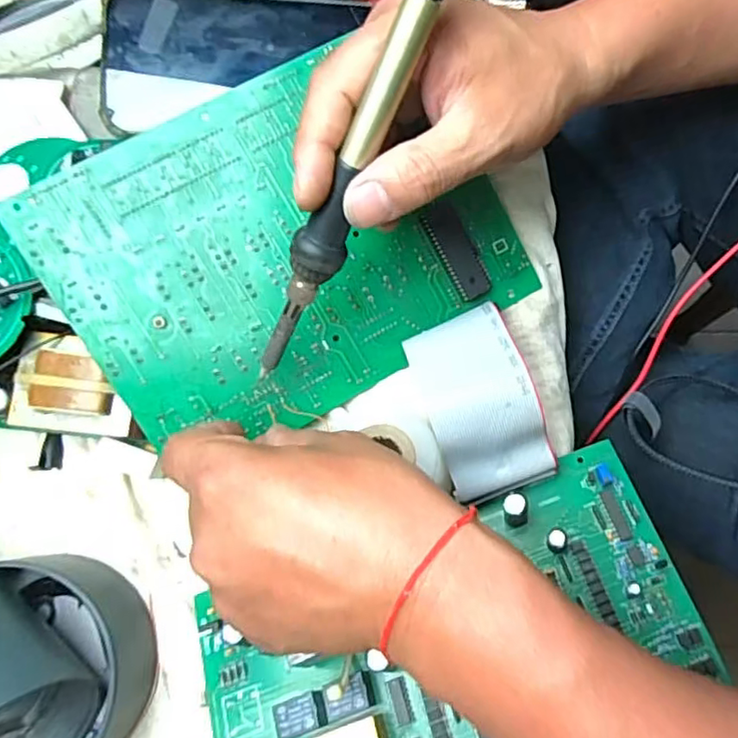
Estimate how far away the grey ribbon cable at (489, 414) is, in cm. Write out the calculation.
Edges: (449, 321), (514, 489)
Physical span ≈ 8.9 cm
Apparent span = √((514 − 449)² + (489 − 321)²) = 180 px
Focal length ≈ 600 px
Depth = focal length × physical span / apparent span = 600 × 8.9 / 180 = 29.7 cm
